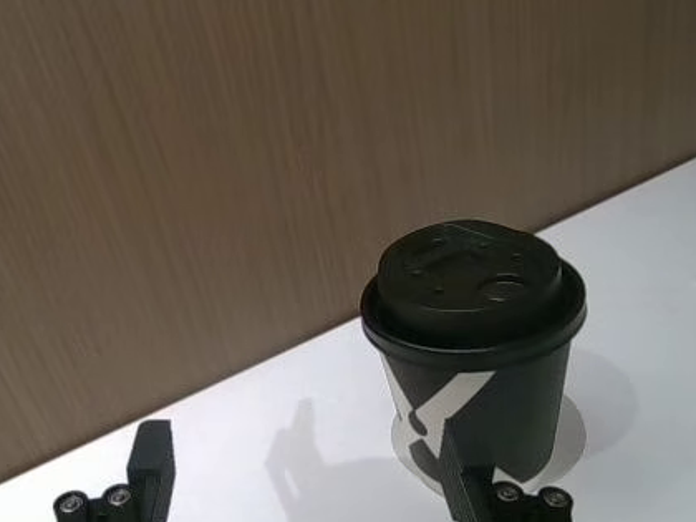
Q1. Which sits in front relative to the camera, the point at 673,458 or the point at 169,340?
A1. The point at 673,458.

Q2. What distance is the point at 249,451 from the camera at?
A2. 34.1 cm.

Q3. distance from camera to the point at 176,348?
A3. 38.6 cm.

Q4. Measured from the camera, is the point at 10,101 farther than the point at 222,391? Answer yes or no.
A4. No.

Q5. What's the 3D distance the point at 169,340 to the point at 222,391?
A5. 4.5 cm.

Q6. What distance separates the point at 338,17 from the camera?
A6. 37.4 cm.

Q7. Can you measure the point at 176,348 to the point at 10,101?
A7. 16.6 cm.

